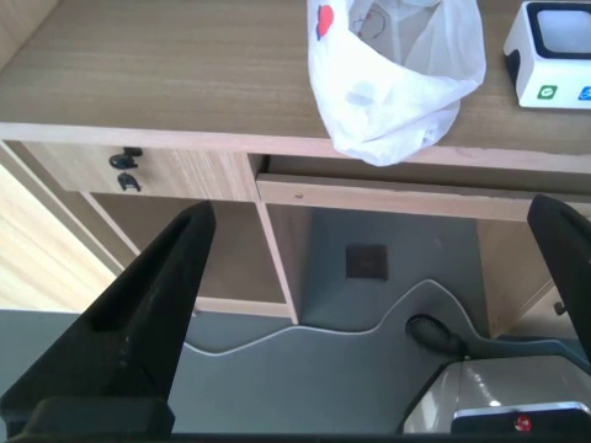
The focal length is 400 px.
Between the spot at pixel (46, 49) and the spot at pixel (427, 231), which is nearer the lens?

It looks like the spot at pixel (46, 49) is nearer.

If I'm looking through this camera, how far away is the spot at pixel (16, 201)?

The camera is 63.9 centimeters from the spot at pixel (16, 201).

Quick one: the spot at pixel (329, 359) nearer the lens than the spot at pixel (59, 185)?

No.

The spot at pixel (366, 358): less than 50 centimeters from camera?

No.

